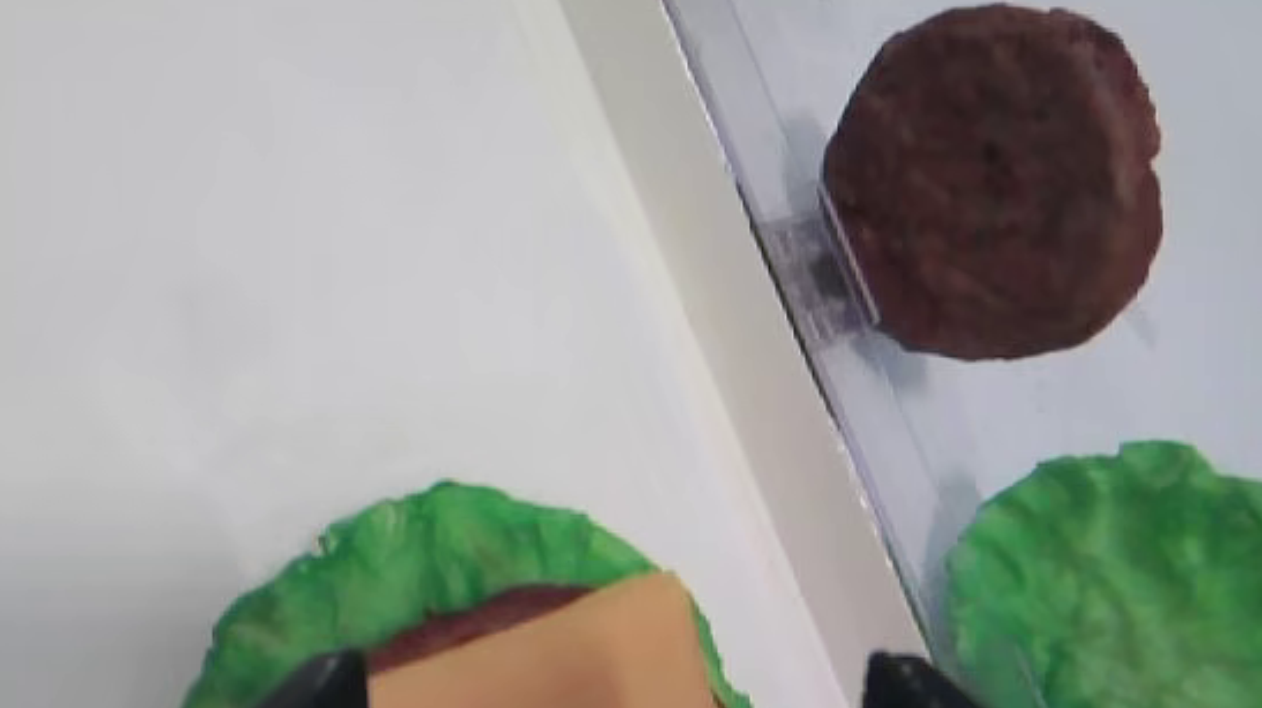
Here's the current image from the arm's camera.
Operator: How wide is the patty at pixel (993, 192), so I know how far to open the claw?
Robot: About 8.6 cm, judging by the image.
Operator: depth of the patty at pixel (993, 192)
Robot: I'd say 28.0 cm.
